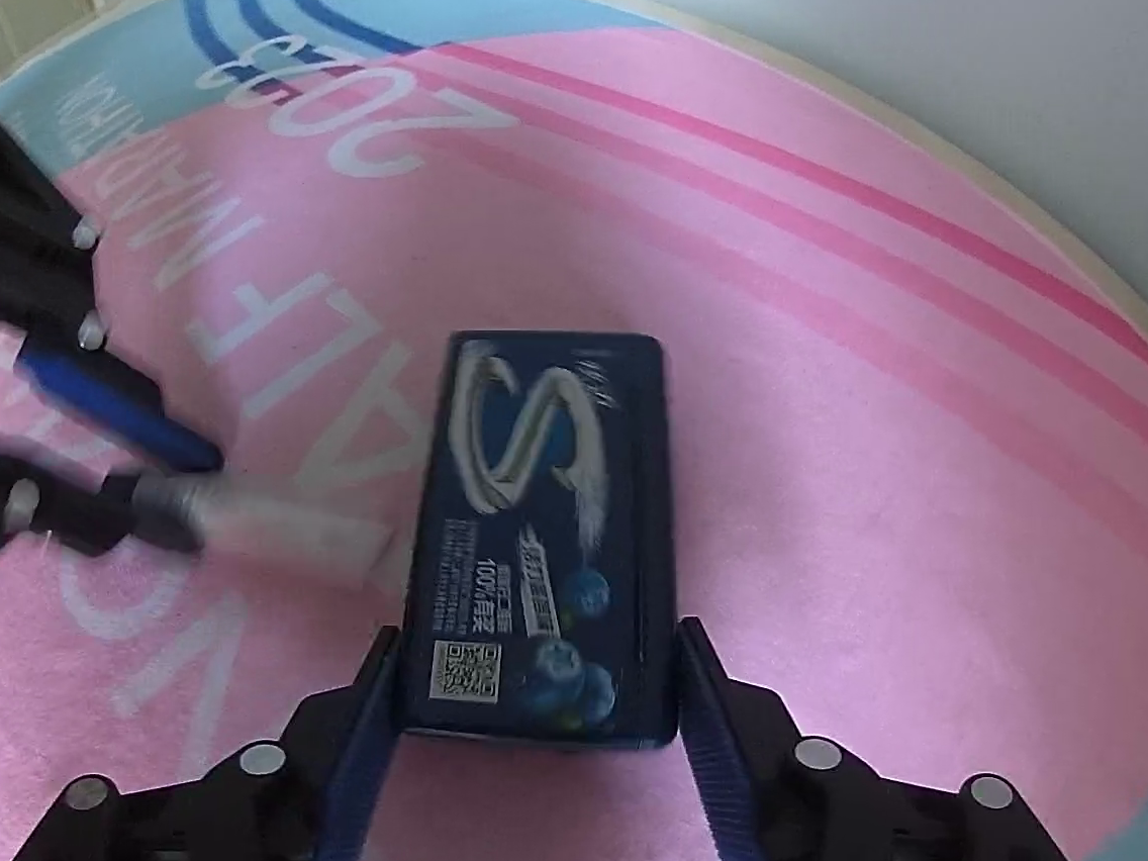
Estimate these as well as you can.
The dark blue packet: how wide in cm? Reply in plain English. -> About 4.7 cm.
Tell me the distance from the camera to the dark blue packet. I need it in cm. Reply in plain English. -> The dark blue packet sits about 11.0 cm away.
